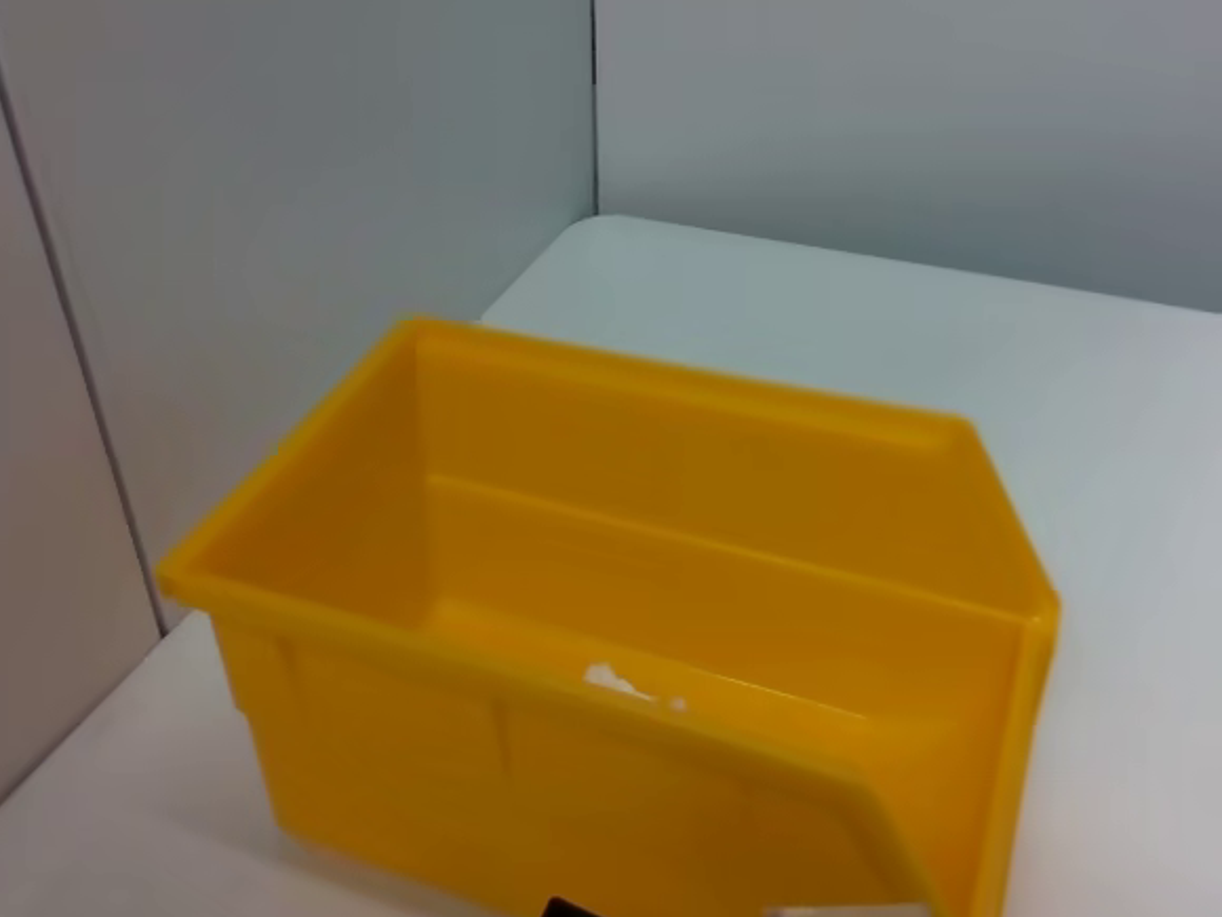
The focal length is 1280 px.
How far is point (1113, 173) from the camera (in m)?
0.72
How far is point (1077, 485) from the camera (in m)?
0.53
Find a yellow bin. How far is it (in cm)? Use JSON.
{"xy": [612, 757], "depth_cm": 30.5}
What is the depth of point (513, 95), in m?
0.66
